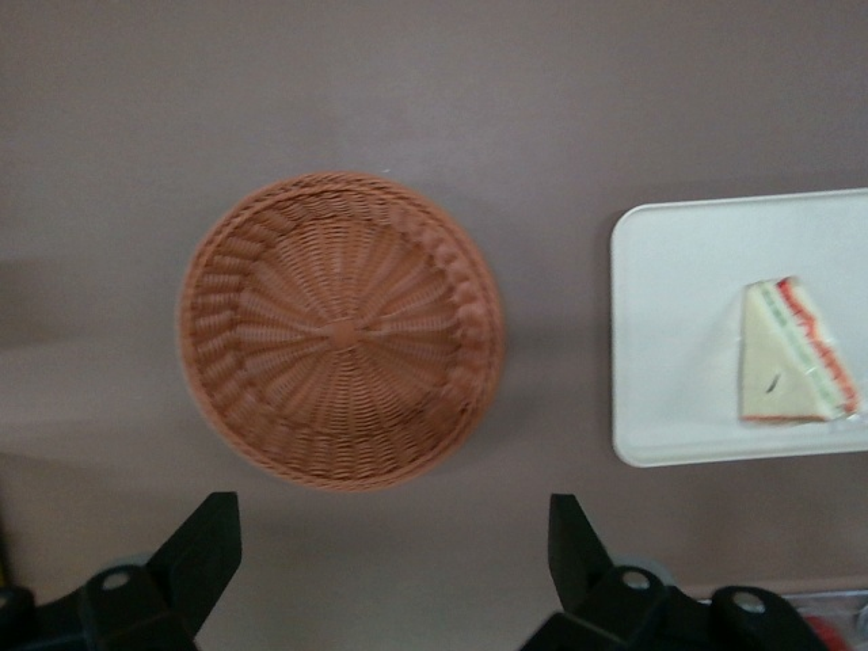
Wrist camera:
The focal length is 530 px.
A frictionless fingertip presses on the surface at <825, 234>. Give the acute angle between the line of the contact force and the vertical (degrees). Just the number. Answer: 0
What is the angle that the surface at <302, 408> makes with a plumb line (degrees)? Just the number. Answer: 87
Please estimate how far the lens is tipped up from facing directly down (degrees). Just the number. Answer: 10
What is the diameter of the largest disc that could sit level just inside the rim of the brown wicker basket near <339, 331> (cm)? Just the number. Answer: 27.3
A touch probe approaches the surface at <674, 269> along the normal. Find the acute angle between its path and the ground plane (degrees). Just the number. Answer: 89
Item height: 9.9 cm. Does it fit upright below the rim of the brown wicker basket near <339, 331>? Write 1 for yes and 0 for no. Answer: 0
